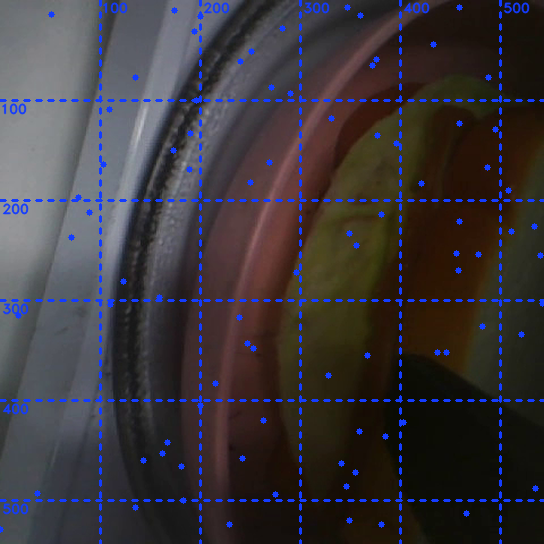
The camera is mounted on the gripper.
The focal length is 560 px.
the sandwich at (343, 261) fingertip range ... 6.7 centimeters
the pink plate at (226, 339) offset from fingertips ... right: 0.8 centimeters; up: 0.8 centimeters; forward: 1.0 centimeters
